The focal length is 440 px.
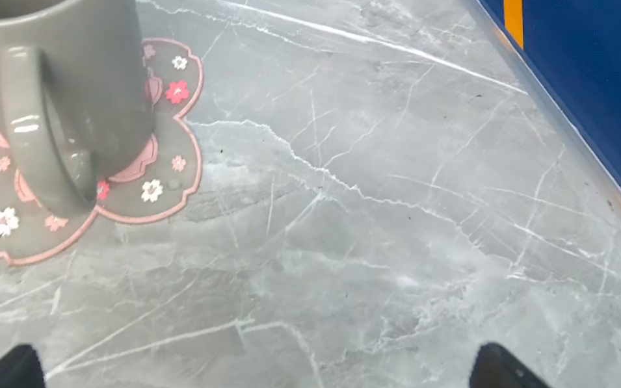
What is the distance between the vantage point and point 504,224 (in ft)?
0.865

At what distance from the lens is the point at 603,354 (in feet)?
0.803

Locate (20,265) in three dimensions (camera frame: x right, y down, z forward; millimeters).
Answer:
(-142, 33, 206)

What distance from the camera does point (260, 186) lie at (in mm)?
246

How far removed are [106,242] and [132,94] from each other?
74 millimetres

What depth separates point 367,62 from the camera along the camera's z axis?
296mm

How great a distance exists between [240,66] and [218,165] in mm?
70

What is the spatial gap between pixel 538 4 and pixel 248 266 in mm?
309

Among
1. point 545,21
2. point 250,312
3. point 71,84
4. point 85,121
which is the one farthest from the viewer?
point 545,21

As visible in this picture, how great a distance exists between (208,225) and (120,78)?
87 millimetres

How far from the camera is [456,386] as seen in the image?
0.740 feet

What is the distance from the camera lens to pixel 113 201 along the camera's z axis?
226 millimetres

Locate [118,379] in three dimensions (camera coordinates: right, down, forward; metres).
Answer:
(-0.085, 0.075, 0.198)

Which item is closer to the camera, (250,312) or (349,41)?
(250,312)

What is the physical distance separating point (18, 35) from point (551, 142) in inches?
11.60

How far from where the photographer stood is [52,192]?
0.475 ft

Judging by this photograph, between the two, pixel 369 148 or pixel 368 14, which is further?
pixel 368 14

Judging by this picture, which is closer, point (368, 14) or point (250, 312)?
point (250, 312)

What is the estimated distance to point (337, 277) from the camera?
0.234 m

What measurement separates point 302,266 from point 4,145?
0.576ft

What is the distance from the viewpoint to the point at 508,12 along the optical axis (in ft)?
1.279

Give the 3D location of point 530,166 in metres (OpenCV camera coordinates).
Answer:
(0.129, -0.018, 0.283)

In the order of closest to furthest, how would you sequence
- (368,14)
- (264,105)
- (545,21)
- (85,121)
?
(85,121) < (264,105) < (368,14) < (545,21)
